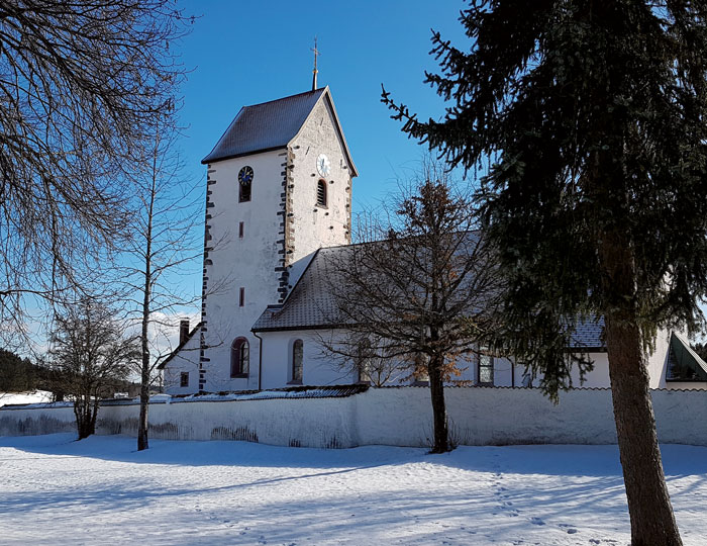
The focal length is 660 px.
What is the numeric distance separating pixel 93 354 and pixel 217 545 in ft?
67.2

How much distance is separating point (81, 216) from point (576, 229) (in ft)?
19.0

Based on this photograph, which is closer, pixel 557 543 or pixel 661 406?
pixel 557 543

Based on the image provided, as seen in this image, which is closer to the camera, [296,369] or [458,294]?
[458,294]

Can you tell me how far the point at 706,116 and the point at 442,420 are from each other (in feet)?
34.7

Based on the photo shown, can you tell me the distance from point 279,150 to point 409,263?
16032 millimetres

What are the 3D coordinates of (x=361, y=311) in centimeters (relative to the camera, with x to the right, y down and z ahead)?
(19, 100, 1711)

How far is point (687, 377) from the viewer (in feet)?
82.6

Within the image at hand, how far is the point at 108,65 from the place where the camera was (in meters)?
7.41

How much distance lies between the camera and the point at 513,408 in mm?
17781

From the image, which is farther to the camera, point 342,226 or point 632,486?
point 342,226

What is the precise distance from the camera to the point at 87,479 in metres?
14.9

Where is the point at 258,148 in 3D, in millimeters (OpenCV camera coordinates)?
(-4531, -5921, 31562)

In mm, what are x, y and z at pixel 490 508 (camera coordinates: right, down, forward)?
(2116, 3631, 10281)

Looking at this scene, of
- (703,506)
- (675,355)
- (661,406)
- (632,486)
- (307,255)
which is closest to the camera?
(632,486)

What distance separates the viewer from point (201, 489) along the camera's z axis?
1294 cm

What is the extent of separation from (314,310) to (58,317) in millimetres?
19785

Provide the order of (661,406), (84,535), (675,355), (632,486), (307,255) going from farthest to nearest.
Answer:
(307,255), (675,355), (661,406), (84,535), (632,486)

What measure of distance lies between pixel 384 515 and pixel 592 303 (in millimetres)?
4553

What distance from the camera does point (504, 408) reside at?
17812 mm

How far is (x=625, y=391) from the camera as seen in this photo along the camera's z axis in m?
7.56

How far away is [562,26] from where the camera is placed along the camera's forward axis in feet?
23.9

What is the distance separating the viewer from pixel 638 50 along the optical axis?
7973 millimetres
